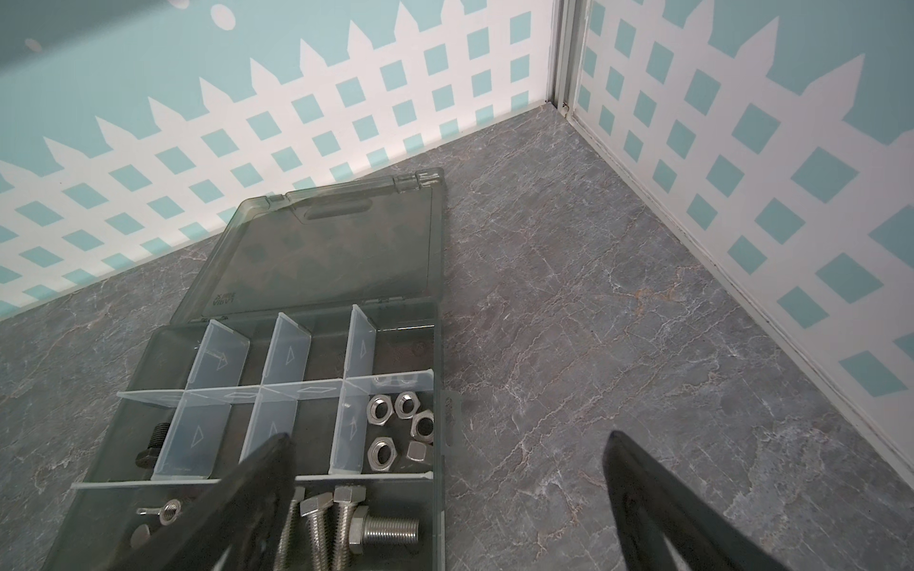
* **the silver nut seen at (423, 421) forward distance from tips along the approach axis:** 13.2 centimeters
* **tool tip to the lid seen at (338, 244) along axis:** 31.8 centimeters
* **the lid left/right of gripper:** left
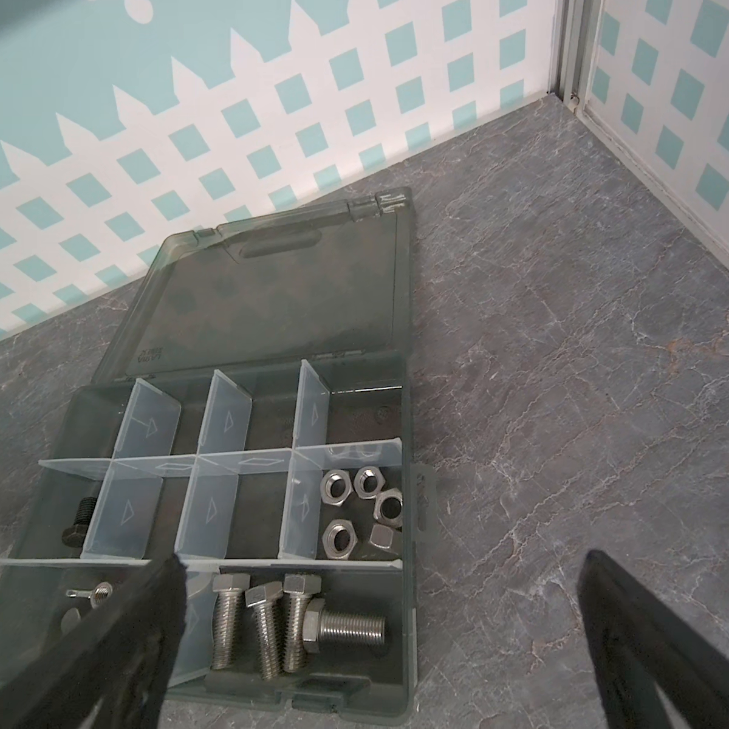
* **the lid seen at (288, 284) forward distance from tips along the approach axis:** 34.1 centimeters
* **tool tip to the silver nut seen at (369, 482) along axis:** 16.6 centimeters
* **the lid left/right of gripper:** left
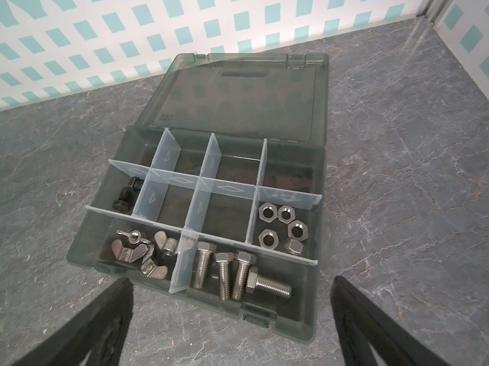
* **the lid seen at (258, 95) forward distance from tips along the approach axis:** 32.6 centimeters
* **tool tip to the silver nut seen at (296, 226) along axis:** 14.6 centimeters
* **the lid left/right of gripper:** right
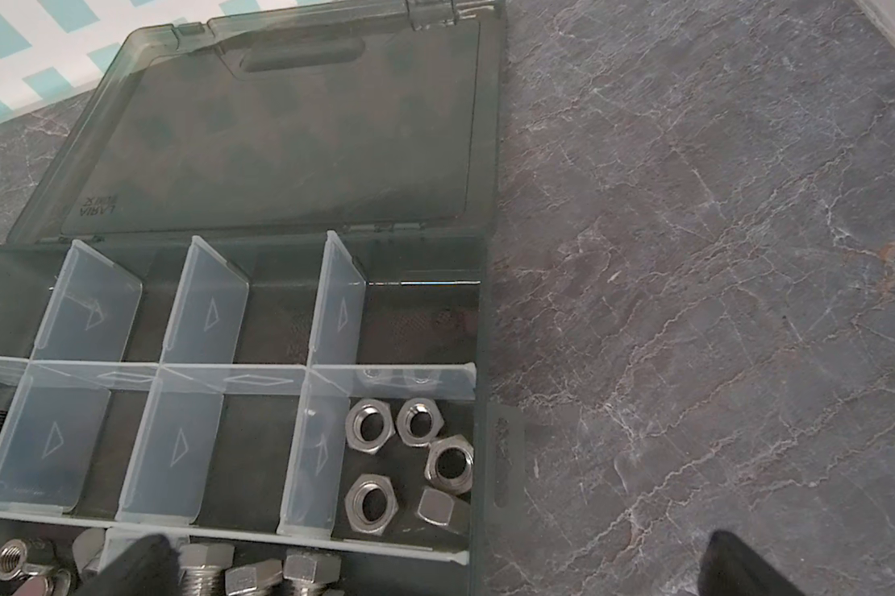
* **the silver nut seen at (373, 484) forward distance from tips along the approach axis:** 12.1 centimeters
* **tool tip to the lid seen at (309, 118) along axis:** 31.2 centimeters
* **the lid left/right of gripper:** left
